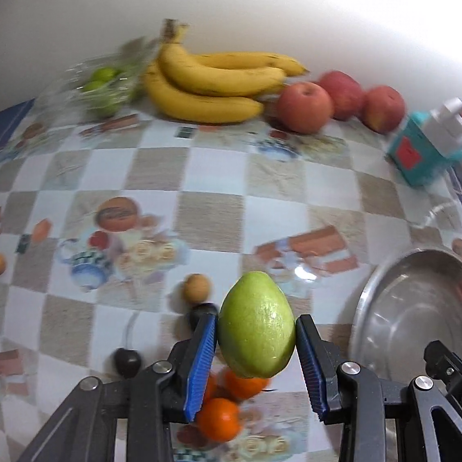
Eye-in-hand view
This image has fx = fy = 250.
Prompt: Sorting objects by depth in ascending order, with depth measured from the camera, which comes last, the green guava or the small brown fruit at (197,288)?
Response: The small brown fruit

Prompt: Which way should the teal box at (417,154) slide to reach the farther side edge of the photo, right or left?
Response: Left

